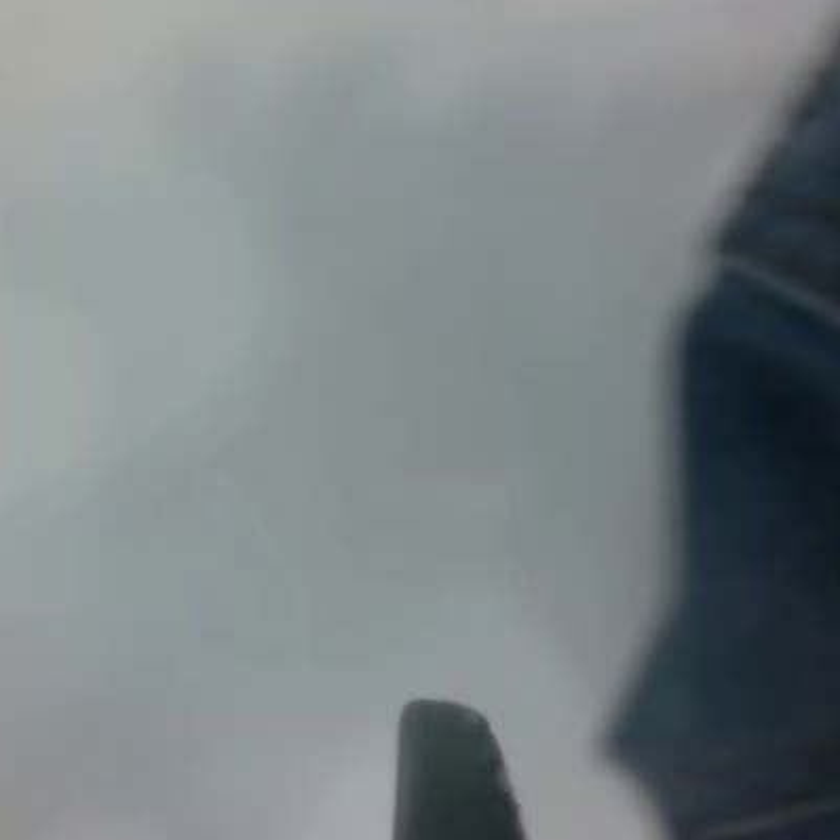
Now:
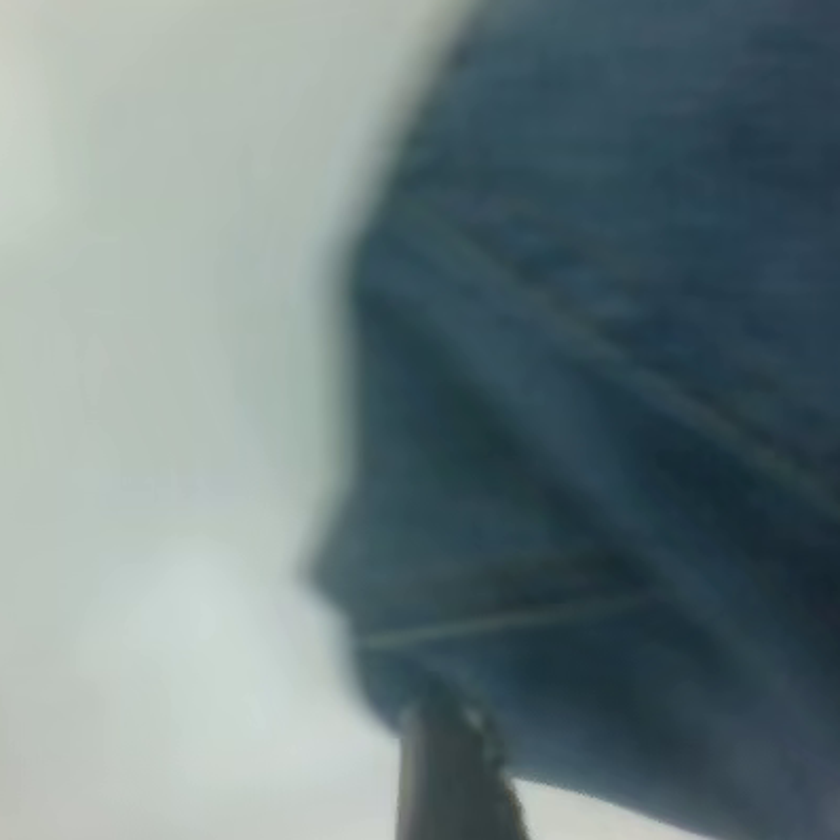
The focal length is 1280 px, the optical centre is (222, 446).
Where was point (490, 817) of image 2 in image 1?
on the gripper
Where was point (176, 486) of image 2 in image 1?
[400, 644]
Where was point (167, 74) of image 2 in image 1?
[368, 188]
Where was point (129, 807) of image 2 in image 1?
out of view
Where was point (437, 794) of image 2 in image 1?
on the gripper
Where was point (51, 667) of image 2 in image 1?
out of view
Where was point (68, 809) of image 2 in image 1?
out of view
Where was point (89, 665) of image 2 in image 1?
out of view
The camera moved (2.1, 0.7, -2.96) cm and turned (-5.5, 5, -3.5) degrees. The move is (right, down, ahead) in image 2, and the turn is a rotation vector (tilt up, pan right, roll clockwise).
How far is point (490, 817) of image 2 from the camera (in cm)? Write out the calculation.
Same point in image 1: it moves with the camera, so can't triangulate
Estimated depth ~ 10.1 cm
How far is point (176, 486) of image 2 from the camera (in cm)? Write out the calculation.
Same point in image 1: (400, 644)
Lens distortion: small
With the camera's turn undone = (400, 644) rotated by (5.5, -5, 3.5) degrees = (278, 525)
Parallax in x = 278 - 176 = 102 px
Pixels from centre = 278 - 222 = 56 px
Depth = (focal length * move right - pixels from centre * move ahead) / parallax = (1280 * 2.1 - 56 * (-2.96)) / 102 = (2688 - (-165.76)) / 102 = 2853.76 / 102 = 28.0 cm
